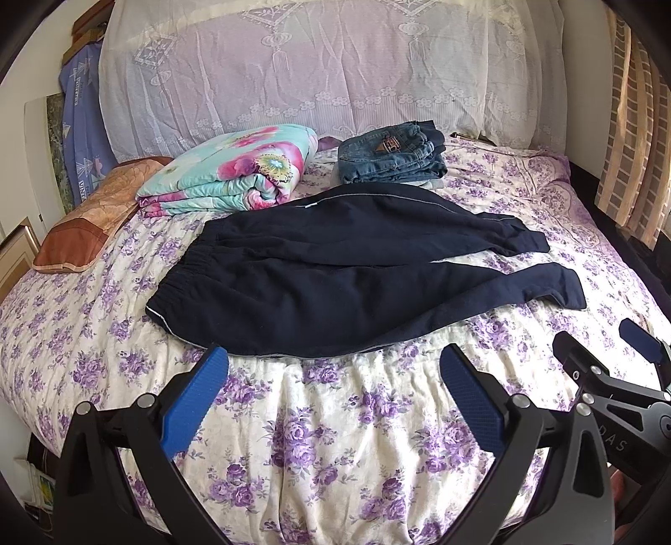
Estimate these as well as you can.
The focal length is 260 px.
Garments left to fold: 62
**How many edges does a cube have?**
A cube has 12 edges.

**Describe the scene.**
A pair of dark pants with light piping lies spread across a bed with a white sheet covered in purple flowers. Behind it are a folded turquoise and pink blanket, a folded denim item and an orange-brown pillow. Two black gripper arms with blue pads reach in from the bottom and right.

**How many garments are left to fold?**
There are 62 garments left to fold.

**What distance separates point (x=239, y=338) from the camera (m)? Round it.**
~0.27 m

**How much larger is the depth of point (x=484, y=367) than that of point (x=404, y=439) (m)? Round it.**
~0.05 m

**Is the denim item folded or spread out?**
Folded up

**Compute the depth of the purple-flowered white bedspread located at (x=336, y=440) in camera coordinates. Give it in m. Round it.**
~0.20 m

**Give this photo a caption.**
Dark pants laid out on a flowery bed in front of robot grippers.

